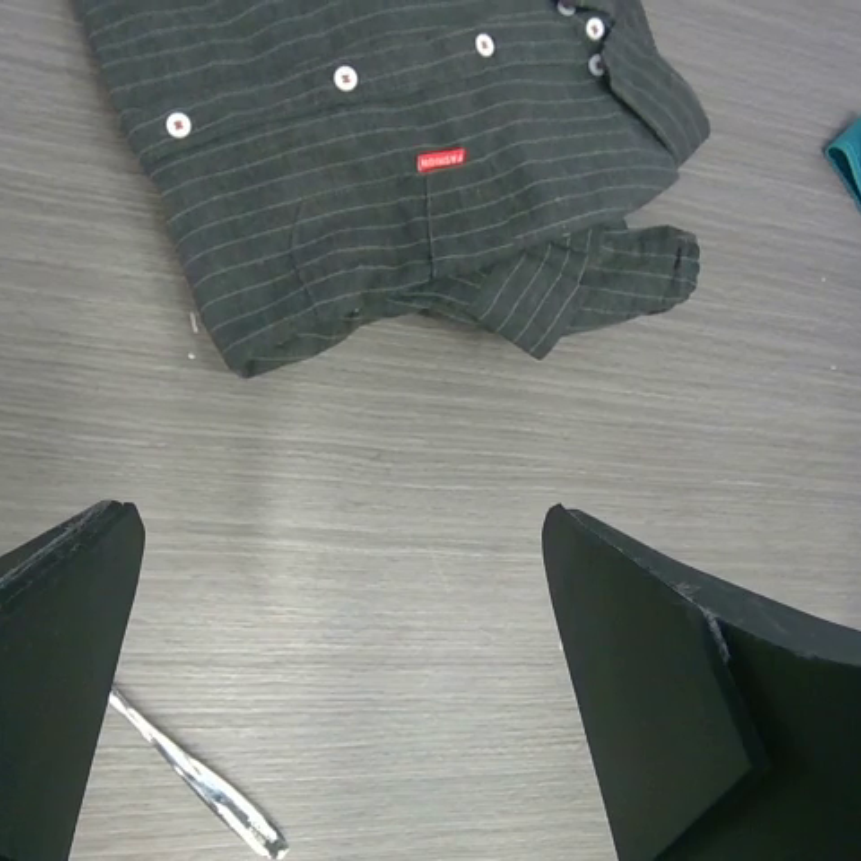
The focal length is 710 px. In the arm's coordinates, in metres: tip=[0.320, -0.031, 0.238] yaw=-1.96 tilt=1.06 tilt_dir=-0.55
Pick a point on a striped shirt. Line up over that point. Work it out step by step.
Striped shirt: at (391, 180)
Spot straight below the gripper: (225, 536)
Error right in the image ≈ 0.070 m
Error up in the image ≈ 0.172 m
Image right, in the arm's axes = (cos(yaw), sin(yaw)) = (cos(-1.96), sin(-1.96)) = (-0.379, -0.925)
Image up, in the arm's axes = (-sin(yaw), cos(yaw)) = (0.925, -0.379)
Move = error right × image right + error up × image up = 0.070 × (-0.379, -0.925) + 0.172 × (0.925, -0.379) = (0.133, -0.130) m
Goal = tip + move = (0.320, -0.031) + (0.133, -0.130) = (0.453, -0.161) m
Length of the move = √(0.133² + (-0.130)²) = 0.186 m
Lined up before the move (within 0.02 m)? 0.186 ≥ 0.02, so no
